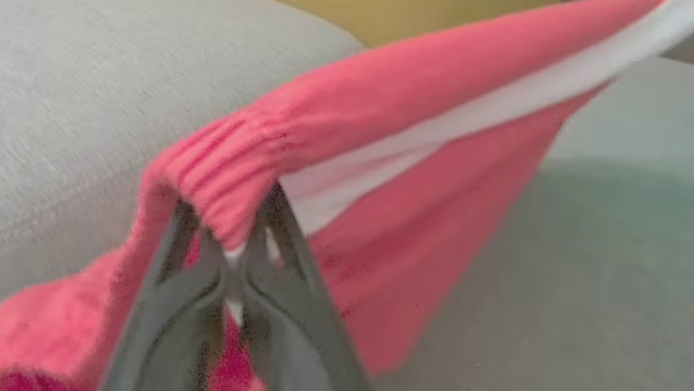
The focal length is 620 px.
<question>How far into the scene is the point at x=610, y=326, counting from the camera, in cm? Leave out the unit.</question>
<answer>27.9</answer>
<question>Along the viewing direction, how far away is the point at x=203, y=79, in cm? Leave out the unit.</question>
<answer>50.5</answer>
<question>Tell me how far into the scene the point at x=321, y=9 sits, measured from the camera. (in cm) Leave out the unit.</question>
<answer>72.2</answer>
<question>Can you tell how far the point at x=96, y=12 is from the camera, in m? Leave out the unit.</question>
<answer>0.564</answer>
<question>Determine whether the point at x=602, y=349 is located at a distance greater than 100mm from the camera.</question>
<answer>yep</answer>
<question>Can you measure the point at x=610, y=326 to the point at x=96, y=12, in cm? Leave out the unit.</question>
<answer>50.4</answer>
